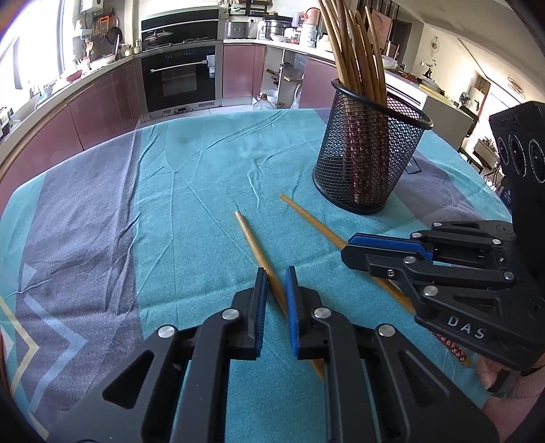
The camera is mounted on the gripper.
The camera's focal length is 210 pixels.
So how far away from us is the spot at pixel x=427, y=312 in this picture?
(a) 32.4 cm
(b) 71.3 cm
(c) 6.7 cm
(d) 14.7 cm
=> c
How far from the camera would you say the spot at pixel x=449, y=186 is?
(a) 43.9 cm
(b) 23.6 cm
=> b
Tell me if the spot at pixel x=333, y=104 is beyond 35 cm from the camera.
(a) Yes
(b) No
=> b
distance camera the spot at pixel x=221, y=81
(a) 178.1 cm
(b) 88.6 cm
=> a
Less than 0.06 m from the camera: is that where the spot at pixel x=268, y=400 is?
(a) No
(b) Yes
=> a
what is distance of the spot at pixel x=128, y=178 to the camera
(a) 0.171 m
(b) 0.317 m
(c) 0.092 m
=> a
